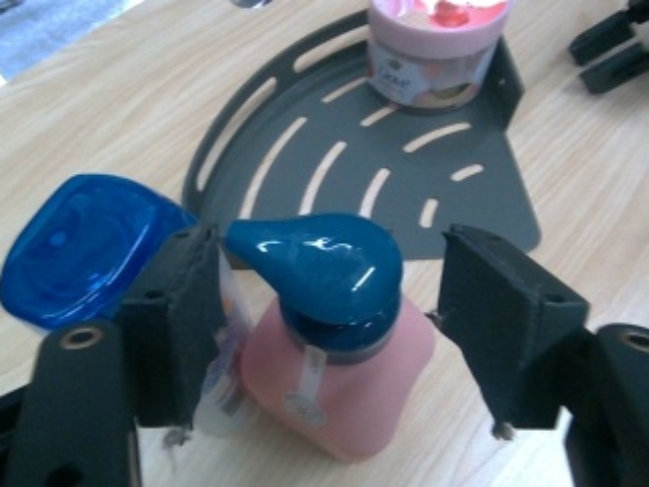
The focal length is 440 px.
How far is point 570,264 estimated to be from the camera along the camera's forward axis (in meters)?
0.280

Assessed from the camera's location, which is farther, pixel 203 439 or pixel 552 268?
pixel 552 268

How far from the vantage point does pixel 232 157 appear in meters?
0.327

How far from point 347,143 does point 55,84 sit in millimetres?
272

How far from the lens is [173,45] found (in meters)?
0.400

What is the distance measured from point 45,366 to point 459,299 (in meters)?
0.082

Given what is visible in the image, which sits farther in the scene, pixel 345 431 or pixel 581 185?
pixel 581 185

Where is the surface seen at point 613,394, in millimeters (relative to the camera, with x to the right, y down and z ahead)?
(40, 21, 64)

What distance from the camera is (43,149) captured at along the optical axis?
33.7cm

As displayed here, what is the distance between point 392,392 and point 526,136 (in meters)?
0.250

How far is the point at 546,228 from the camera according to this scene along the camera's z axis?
0.293 meters

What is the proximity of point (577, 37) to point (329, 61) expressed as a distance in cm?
19.5

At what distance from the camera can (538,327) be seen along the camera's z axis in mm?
77

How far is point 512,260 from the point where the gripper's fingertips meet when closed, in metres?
0.043

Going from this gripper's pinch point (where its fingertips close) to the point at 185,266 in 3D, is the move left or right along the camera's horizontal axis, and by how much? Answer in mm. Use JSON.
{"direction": "left", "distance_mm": 27}

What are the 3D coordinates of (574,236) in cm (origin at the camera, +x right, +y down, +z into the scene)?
(15.8, -0.4, 29.0)

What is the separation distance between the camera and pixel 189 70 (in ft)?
1.252

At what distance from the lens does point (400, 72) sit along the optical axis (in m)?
0.317

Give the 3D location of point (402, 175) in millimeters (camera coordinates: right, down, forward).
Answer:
(54, -48, 316)

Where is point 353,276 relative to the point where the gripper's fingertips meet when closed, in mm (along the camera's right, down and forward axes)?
(6, 1, 0)

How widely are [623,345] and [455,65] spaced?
0.911 feet

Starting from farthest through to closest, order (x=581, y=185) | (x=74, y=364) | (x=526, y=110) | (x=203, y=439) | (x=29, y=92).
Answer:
(x=29, y=92)
(x=526, y=110)
(x=581, y=185)
(x=203, y=439)
(x=74, y=364)

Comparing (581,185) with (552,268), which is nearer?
(552,268)

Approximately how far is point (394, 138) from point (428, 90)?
0.135 ft

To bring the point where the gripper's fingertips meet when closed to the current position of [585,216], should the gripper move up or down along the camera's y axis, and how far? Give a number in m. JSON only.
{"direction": "up", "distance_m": 0.025}

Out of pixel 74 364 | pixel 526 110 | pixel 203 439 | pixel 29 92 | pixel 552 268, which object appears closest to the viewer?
pixel 74 364

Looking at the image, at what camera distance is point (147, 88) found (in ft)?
1.217
